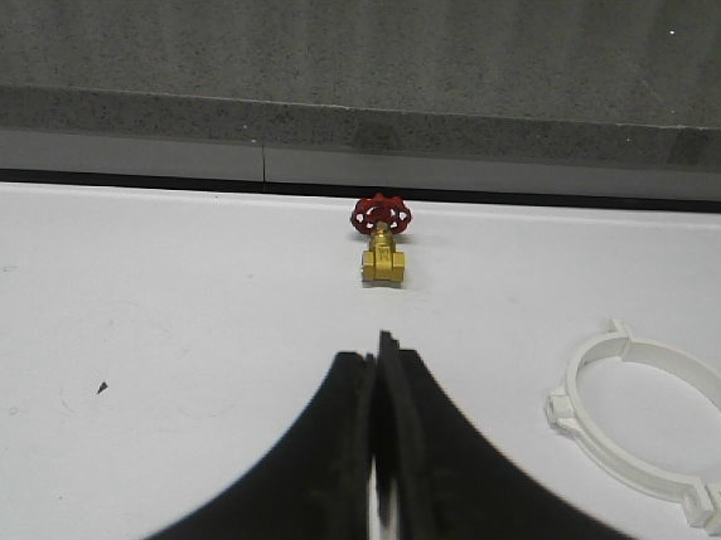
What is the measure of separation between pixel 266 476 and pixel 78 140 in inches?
22.07

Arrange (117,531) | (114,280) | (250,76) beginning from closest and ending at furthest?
(117,531), (114,280), (250,76)

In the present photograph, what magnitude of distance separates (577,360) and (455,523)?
0.396 m

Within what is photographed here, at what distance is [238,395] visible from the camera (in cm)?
41.4

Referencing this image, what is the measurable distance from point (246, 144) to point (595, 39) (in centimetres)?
41.9

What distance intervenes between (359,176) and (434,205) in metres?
0.077

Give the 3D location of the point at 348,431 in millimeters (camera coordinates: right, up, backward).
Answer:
(-2, -23, -89)

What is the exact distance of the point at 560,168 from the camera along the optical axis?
58.5 cm

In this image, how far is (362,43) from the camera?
637 millimetres

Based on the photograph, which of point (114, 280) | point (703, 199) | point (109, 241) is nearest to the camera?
point (114, 280)

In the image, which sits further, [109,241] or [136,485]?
[109,241]

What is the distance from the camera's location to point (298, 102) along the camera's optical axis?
0.526 m

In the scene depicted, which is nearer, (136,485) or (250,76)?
(136,485)

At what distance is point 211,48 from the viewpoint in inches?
23.56

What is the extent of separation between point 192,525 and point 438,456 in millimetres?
32

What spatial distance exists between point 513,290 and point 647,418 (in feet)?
0.458

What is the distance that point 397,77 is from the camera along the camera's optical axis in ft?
1.894

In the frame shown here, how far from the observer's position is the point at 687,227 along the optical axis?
592 mm

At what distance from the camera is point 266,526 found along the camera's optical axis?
0.064 m

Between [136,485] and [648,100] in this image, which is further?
[648,100]

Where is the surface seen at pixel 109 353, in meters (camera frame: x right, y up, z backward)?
(-0.173, -0.057, -0.434)

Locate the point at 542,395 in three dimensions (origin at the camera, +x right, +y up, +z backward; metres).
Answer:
(0.126, -0.087, -0.429)

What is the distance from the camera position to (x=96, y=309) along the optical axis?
1.527 ft
